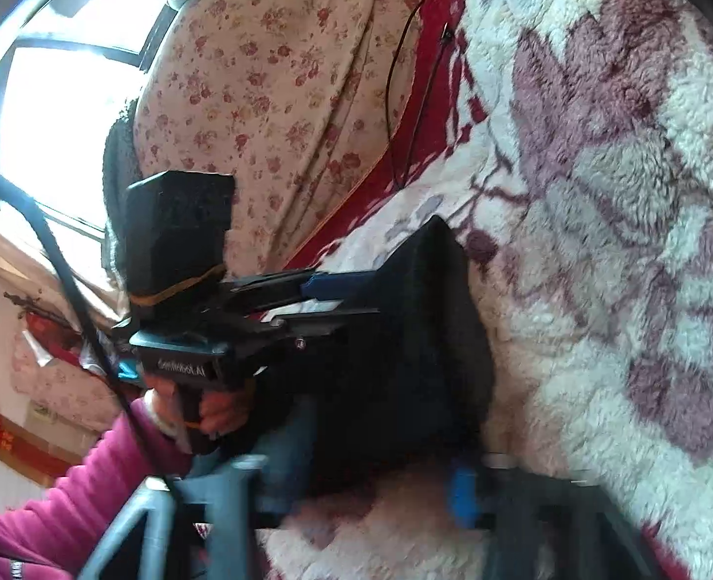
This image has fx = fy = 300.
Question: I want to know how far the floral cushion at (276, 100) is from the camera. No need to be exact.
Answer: 41cm.

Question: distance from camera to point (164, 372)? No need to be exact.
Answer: 12cm.

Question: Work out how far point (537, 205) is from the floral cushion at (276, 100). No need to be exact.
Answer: 44cm.

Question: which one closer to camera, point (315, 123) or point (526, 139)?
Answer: Point (526, 139).

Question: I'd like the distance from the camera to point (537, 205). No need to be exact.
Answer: 13cm.

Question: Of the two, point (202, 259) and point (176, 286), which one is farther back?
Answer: Point (202, 259).

